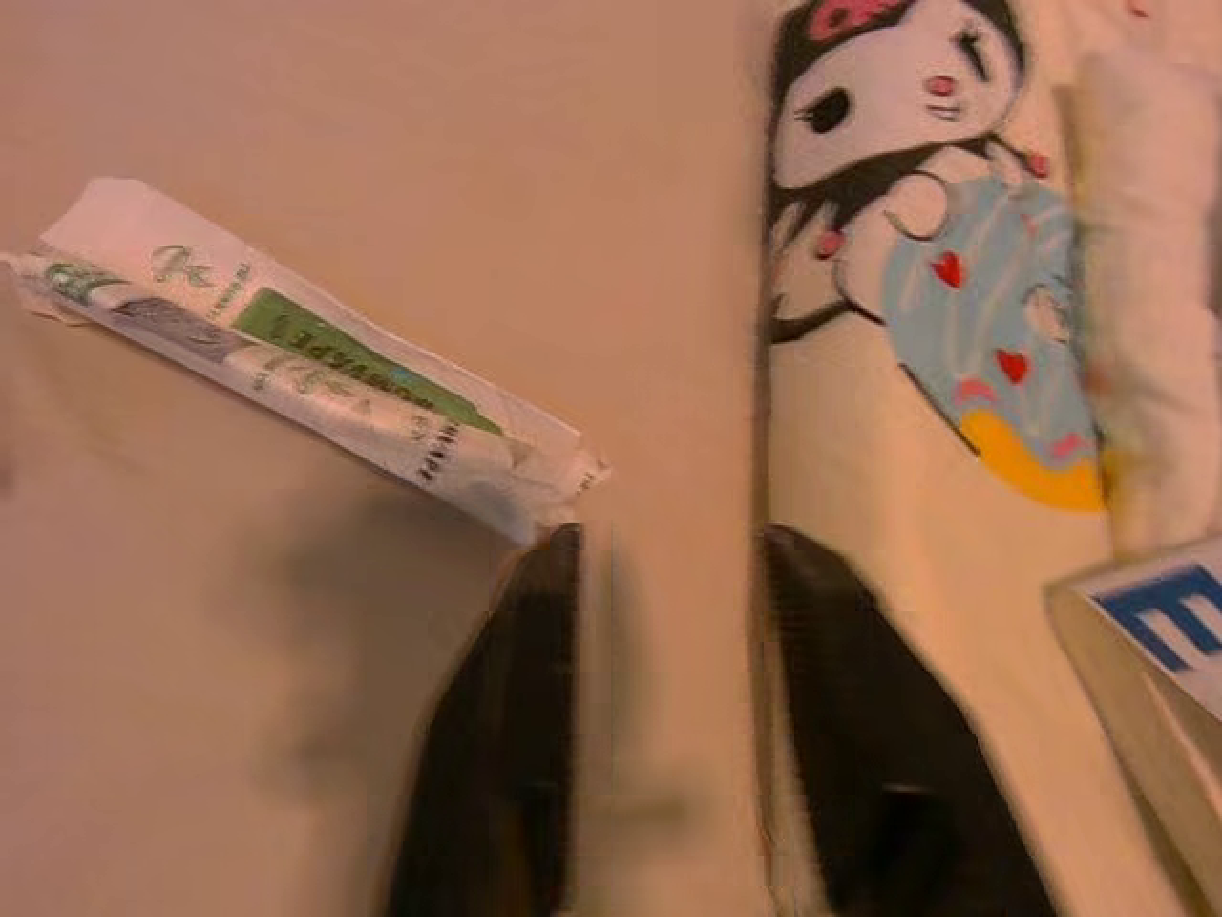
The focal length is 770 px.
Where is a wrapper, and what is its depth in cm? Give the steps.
Pixel: (308, 363)
Edge pixels: (48, 227), (588, 488)
Size in pixels = sqrt((588 - 48)^2 + (488 - 227)^2) = 600 px
Real size: about 15.6 cm
Distance = focal length * real size / size in pixels = 770 * 15.6 / 600 = 20.0 cm
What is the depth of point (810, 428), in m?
0.223
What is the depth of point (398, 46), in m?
0.263
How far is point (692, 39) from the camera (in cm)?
31.0
